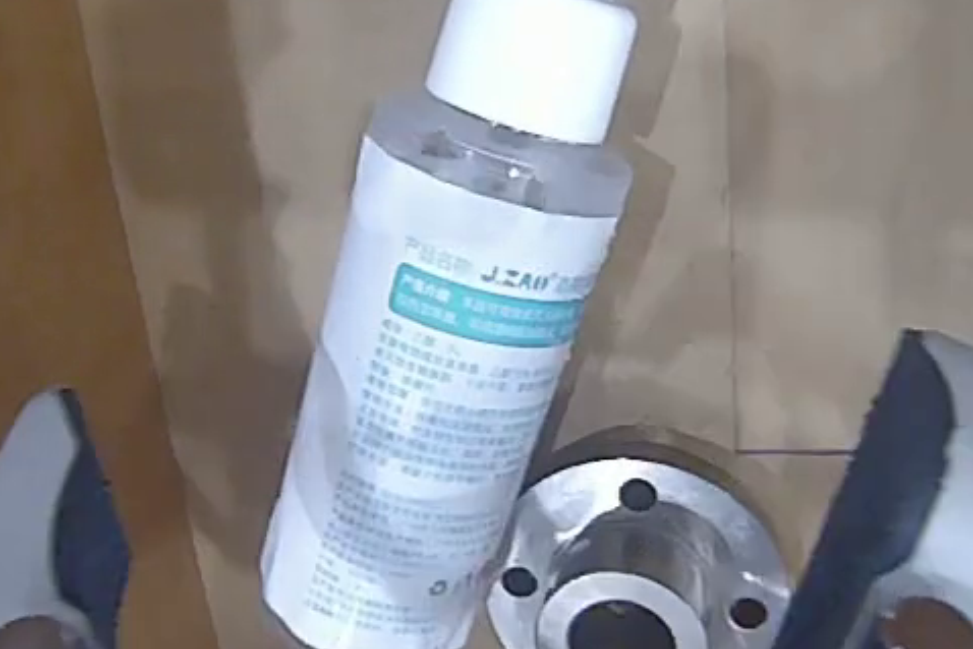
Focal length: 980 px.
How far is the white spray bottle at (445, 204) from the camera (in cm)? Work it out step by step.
Physical span ≈ 3.6 cm
Opposite edges: (356, 175), (603, 257)
Apparent span = √((603 − 356)² + (257 − 175)²) = 260 px
Distance = focal length × physical span / apparent span = 980 × 3.6 / 260 = 13.6 cm
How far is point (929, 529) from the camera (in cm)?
8.9
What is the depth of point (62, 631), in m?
0.089
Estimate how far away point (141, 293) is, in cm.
18.7
